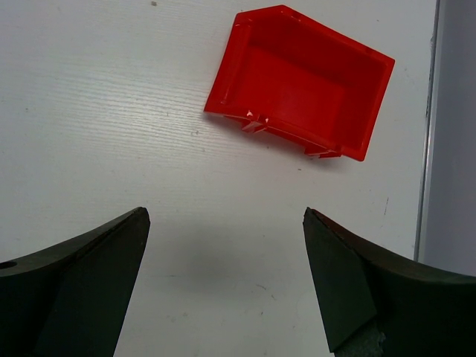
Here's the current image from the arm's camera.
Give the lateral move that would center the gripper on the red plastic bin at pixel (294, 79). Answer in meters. Right: 0.078 meters
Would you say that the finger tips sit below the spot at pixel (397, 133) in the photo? Yes
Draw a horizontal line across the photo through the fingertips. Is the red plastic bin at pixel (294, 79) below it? No
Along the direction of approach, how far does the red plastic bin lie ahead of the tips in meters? ~0.260 meters
